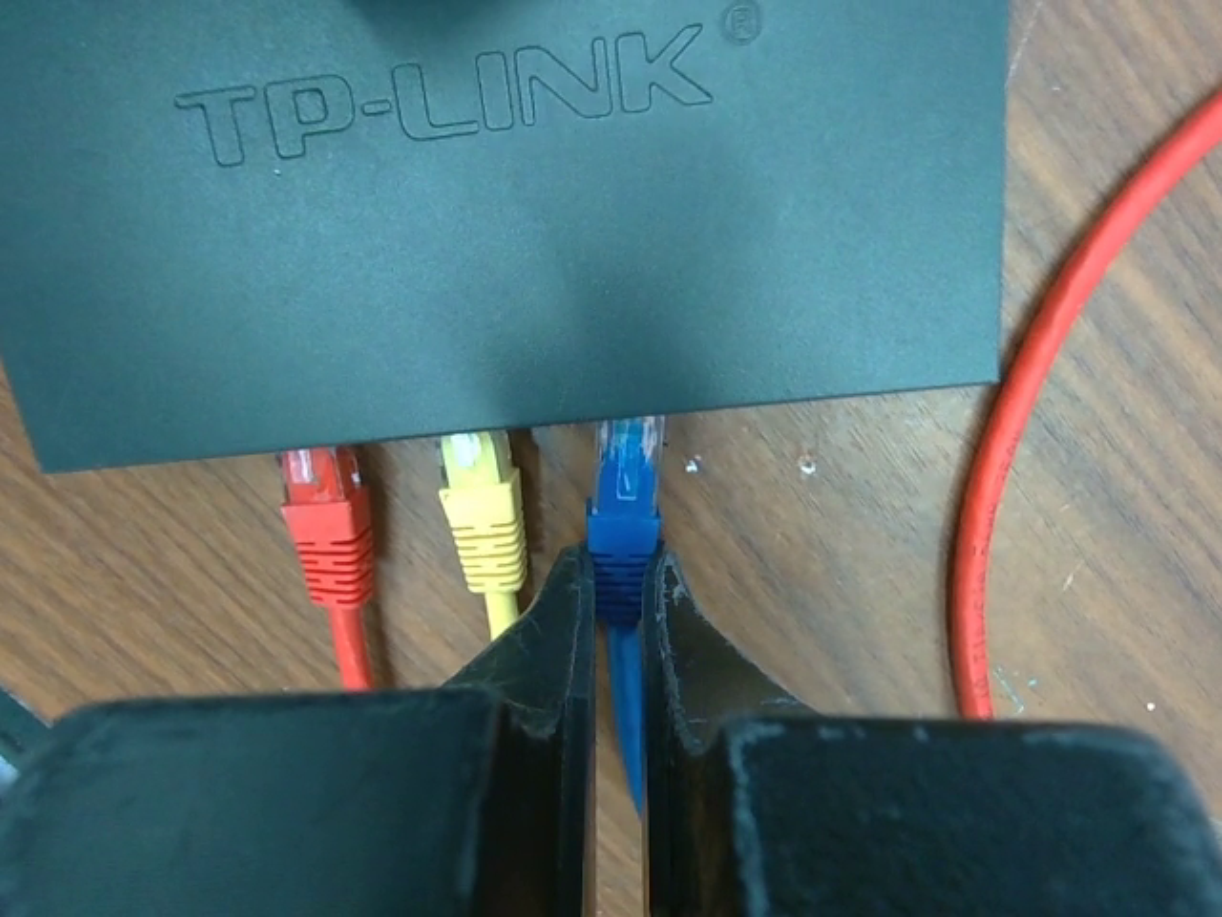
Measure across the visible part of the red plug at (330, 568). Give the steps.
Real size ~ 1.3 cm
Edge pixels: (301, 572), (373, 564)
Size in pixels = sqrt((373 - 301)**2 + (572 - 564)**2) = 72 px
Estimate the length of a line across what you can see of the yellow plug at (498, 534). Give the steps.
Real size ~ 1.2 cm
Edge pixels: (455, 538), (524, 532)
Size in pixels = sqrt((524 - 455)**2 + (538 - 532)**2) = 69 px
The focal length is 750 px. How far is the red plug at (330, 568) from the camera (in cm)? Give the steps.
Distance = focal length * real size / size in pixels = 750 * 1.3 / 72 = 13.5 cm
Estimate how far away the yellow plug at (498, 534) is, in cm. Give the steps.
Distance = focal length * real size / size in pixels = 750 * 1.2 / 69 = 13.0 cm
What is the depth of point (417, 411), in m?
0.120
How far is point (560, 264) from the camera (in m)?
0.112
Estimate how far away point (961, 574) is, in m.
0.145
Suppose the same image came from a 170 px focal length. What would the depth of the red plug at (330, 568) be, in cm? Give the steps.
Distance = focal length * real size / size in pixels = 170 * 1.3 / 72 = 3.1 cm
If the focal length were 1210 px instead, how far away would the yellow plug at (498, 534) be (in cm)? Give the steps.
Distance = focal length * real size / size in pixels = 1210 * 1.2 / 69 = 21.0 cm
